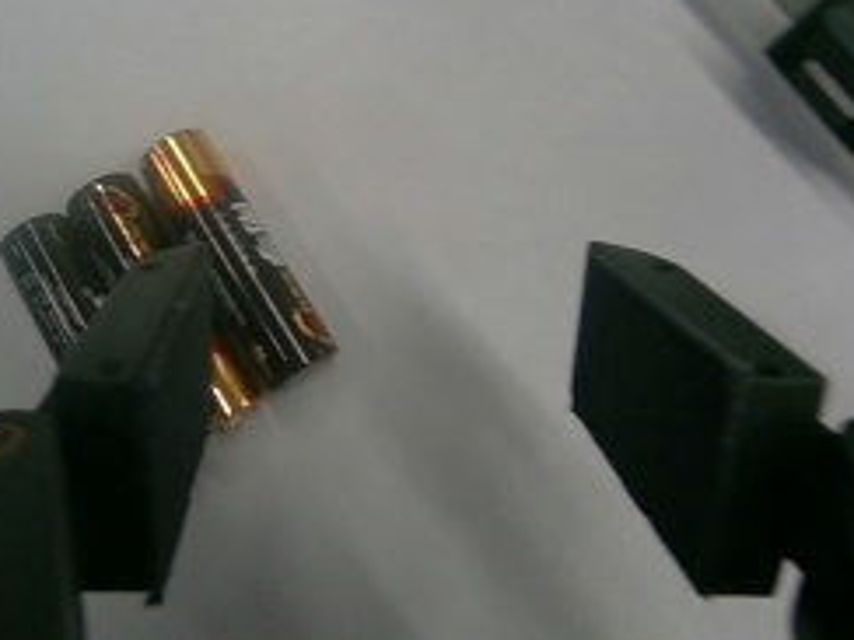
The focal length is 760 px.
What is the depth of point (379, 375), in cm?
14.0
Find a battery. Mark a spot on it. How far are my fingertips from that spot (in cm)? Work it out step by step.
Where the fingertips would meet: at (384, 313), depth ~ 11.2 cm
Battery: at (197, 197), depth ~ 13.5 cm
Forward = object depth - fingertip depth = 13.5 - 11.2 = 2.3 cm
Right of the fingertips ~ -3.1 cm
Down from the fingertips ~ -1.9 cm
Total distance = sqrt(forward**2 + right**2 + down**2) = sqrt(2.3**2 + (-3.1)**2 + (-1.9)**2) = 4.3 cm
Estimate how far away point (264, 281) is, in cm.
13.3
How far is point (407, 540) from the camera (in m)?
0.13
